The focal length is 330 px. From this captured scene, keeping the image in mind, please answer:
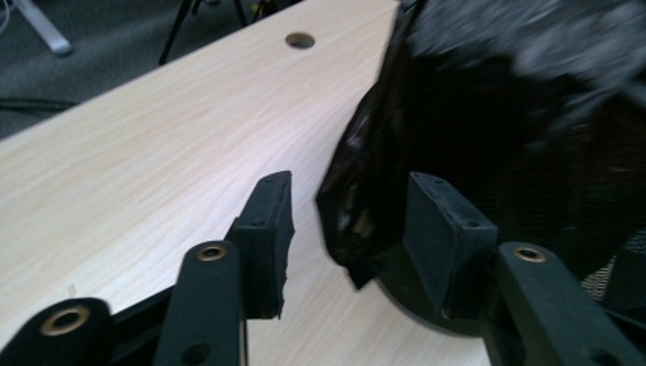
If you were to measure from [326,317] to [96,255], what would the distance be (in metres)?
0.227

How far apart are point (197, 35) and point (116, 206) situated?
1.466 meters

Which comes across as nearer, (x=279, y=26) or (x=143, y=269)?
(x=143, y=269)

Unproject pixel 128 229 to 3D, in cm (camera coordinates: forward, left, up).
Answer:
(33.2, 19.5, -4.8)

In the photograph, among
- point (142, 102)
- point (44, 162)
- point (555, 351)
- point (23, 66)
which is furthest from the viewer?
point (23, 66)

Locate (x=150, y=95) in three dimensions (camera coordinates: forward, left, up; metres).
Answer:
(0.441, 0.230, 0.117)

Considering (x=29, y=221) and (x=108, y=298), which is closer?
(x=108, y=298)

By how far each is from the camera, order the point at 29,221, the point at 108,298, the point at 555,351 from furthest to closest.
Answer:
the point at 29,221
the point at 108,298
the point at 555,351

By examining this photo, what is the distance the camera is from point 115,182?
36.0 cm

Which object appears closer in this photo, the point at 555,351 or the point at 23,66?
the point at 555,351

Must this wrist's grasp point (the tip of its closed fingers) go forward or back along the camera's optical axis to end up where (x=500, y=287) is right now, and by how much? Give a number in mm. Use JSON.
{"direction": "back", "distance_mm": 47}

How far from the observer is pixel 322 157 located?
0.409 meters

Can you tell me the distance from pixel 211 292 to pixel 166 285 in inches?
11.17

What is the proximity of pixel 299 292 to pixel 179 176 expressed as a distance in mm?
189

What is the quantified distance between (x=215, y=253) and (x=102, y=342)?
0.024 metres

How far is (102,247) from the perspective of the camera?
31.8 cm

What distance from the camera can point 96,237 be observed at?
1.062ft

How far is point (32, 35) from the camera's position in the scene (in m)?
1.456

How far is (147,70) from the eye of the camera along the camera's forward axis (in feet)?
4.599

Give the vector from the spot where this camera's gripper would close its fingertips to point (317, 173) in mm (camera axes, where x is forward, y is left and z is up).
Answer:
(282, 15, 17)

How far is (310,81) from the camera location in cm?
49.0

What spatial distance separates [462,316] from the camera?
0.079 m

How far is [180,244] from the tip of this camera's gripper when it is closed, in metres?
0.269

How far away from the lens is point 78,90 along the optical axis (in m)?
1.299

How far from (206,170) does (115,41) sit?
4.939 ft

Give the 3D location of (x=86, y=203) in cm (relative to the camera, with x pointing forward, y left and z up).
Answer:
(34.3, 24.6, -2.2)

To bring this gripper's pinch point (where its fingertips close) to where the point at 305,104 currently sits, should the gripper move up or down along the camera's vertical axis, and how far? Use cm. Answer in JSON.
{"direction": "up", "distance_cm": 11.5}
